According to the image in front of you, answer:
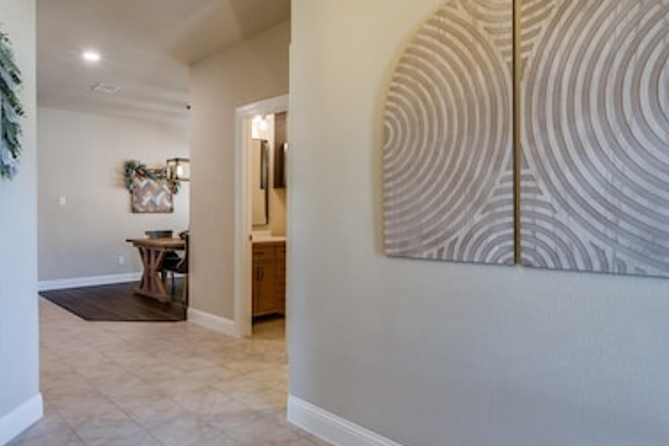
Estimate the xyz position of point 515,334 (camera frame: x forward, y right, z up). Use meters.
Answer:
(1.80, 0.62, -0.40)

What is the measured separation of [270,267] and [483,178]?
3.14 metres

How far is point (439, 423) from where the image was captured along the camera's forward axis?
1.98m

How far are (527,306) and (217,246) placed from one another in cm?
308

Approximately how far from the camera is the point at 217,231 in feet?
14.0

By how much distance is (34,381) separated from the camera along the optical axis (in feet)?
7.34

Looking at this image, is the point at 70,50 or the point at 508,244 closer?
the point at 508,244

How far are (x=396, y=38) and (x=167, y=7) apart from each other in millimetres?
2059

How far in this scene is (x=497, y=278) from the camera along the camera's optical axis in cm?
183

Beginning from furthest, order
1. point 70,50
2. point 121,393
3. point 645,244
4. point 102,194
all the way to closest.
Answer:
point 102,194
point 70,50
point 121,393
point 645,244

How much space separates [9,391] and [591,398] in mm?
2466

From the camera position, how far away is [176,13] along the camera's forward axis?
3325mm

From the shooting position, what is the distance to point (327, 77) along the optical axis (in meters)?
2.33

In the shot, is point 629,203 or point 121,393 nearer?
point 629,203

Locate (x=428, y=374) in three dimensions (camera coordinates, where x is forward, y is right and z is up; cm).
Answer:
(200, 36, -62)

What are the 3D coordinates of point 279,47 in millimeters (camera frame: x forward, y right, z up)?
(3676, -474, 1428)

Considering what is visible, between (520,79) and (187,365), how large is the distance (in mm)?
2773

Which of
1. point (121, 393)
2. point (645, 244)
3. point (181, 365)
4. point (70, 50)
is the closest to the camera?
point (645, 244)

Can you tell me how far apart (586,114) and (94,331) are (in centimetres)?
410

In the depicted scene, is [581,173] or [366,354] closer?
[581,173]

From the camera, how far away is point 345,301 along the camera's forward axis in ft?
7.47

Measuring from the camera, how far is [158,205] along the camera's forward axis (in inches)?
287

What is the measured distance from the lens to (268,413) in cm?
259
